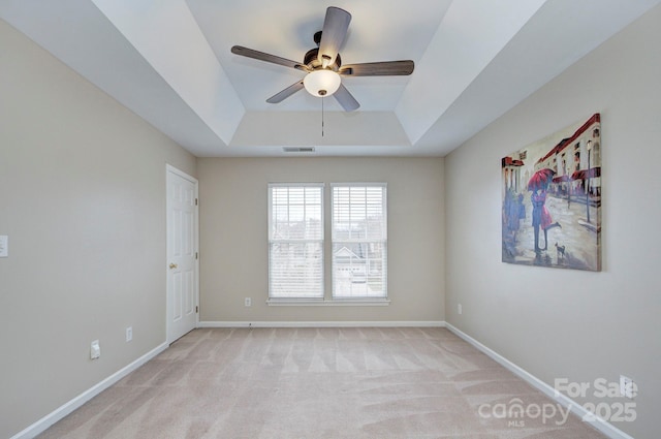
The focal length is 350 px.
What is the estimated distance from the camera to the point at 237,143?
4.34 meters

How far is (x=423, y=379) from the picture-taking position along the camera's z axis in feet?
10.1

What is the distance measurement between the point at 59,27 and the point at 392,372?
11.6 ft

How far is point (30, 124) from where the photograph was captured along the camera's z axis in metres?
2.19

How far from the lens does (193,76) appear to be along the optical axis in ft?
9.79

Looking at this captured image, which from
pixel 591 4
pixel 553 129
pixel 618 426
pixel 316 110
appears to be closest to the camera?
pixel 591 4

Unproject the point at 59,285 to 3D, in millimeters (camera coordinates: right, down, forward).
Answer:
(-1877, 458, 2418)

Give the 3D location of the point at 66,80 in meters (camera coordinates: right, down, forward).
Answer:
(-1.86, -0.98, 2.46)

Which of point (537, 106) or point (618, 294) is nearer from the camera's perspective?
point (618, 294)

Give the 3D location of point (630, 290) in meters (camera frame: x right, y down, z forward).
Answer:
(1.76, 0.42, 2.05)

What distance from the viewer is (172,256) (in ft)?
13.7

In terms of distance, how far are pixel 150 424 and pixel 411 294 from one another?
3.52 meters

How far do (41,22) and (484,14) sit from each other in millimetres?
2610

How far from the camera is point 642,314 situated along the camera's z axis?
1.97 meters

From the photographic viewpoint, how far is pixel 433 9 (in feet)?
8.33

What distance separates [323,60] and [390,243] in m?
3.03

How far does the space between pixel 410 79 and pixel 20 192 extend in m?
3.30

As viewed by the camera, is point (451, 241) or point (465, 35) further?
point (451, 241)

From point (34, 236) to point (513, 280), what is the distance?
3753 millimetres

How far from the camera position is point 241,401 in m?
2.71

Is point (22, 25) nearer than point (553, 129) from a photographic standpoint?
Yes

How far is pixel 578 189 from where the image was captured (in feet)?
7.91

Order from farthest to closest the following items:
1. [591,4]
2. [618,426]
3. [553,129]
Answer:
1. [553,129]
2. [618,426]
3. [591,4]
